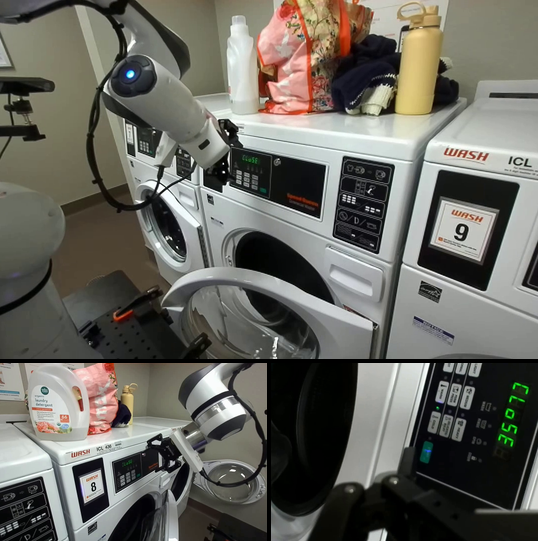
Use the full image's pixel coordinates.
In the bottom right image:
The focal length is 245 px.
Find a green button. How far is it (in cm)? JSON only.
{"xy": [426, 452], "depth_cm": 27.3}
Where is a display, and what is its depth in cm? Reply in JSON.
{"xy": [513, 414], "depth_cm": 23.3}
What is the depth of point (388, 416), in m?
0.306
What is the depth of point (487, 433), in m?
0.243
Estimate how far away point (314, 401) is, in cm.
70.8
